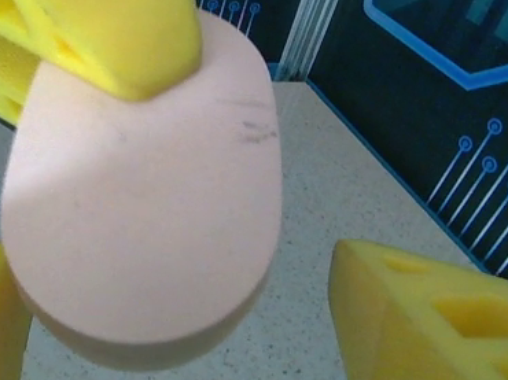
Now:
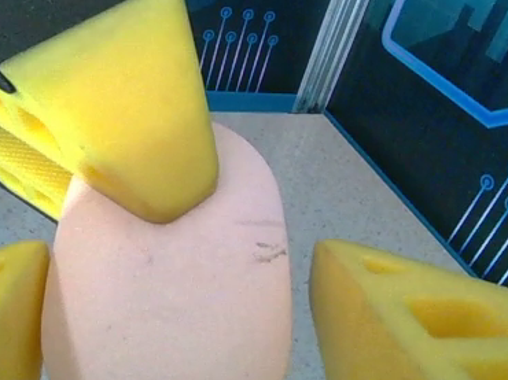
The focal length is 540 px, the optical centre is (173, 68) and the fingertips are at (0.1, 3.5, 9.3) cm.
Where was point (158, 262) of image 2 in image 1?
[133, 140]
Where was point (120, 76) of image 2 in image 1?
out of view
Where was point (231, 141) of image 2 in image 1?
[215, 22]
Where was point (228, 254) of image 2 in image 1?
[211, 133]
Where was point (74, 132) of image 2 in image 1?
out of view
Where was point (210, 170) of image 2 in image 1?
[192, 41]
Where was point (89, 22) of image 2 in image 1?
out of view
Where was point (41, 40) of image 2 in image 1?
out of view
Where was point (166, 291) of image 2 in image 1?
[141, 169]
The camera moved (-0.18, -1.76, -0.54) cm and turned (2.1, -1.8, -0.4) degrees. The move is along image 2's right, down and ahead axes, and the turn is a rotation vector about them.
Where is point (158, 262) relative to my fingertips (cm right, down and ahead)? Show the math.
Same point in image 1: (133, 140)
Lens distortion: small
Corrected for the turn = (133, 140) rotated by (-2.1, 1.8, 0.4) degrees = (149, 160)
Disparity in y = 160 - 262 = -102 px
Pixels from centre = 160 - 68 = 92 px
Depth = (focal length × move down - pixels from centre × move ahead) / disparity = (540 × (-1.76) - 92 × (-0.54)) / (-102) = (-950.4 - (-49.68)) / (-102) = -900.72 / (-102) = 8.8 cm
Right of the camera = (x - centre x) × depth / focal length = (158 - 173) × 8.8 / 540 = -0.2 cm
Down from the camera = (y - centre y) × depth / focal length = (262 - 68) × 8.8 / 540 = 3.2 cm
From the fingertips = (right, down, depth) - fingertips = (-0.2, 3.2, 8.8) - (0.1, 3.5, 9.3) = (-0.3, -0.3, -0.5) cm
Would closing now pinch that exact spot? yes
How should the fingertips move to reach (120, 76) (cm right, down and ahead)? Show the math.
Same point in image 1: out of view, so can't triangulate
Estimated depth ≈ 9.0 cm
Right of the camera = (x - centre x) × depth / focal length = (120 - 173) × 9.0 / 540 = -0.9 cm
Down from the camera = (y - centre y) × depth / focal length = (76 - 68) × 9.0 / 540 = 0.1 cm
From the fingertips = (right, down, depth) - fingertips = (-0.9, 0.1, 9.0) - (0.1, 3.5, 9.3) = (-1.0, -3.4, -0.3) cm
Would closing now pinch that exact spot? no
